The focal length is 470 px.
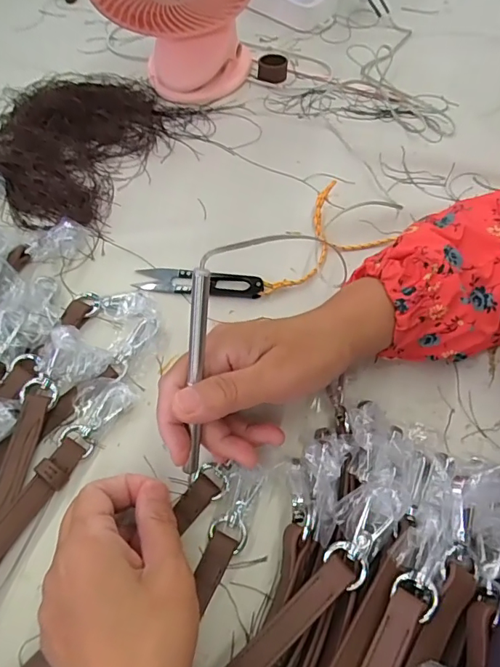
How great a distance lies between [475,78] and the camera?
0.544 metres

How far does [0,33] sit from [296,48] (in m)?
0.322

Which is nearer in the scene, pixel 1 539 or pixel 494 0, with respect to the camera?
pixel 1 539

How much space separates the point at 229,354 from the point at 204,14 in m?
0.335

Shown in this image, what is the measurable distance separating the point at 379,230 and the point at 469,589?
27.0 cm

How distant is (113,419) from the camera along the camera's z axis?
12.57 inches

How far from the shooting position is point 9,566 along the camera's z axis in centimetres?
27.1

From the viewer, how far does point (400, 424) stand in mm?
320

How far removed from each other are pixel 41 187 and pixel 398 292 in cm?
30.9

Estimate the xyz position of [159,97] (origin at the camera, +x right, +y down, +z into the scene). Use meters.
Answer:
(-0.091, -0.236, 0.470)

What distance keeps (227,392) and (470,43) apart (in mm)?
543

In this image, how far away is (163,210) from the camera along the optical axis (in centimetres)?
41.4

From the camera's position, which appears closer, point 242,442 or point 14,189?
point 242,442

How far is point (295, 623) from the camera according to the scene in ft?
0.789

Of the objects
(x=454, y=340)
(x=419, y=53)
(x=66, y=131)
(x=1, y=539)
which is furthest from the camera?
(x=419, y=53)

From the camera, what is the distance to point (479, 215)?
1.055ft

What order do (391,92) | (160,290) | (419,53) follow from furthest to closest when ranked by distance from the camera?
(419,53)
(391,92)
(160,290)

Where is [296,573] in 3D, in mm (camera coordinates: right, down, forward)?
(25, 130, 255)

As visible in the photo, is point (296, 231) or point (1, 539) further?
point (296, 231)

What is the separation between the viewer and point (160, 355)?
345 millimetres

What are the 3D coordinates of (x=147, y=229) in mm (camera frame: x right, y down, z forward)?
(-88, -89, 402)

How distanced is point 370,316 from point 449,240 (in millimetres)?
77

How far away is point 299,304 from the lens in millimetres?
372
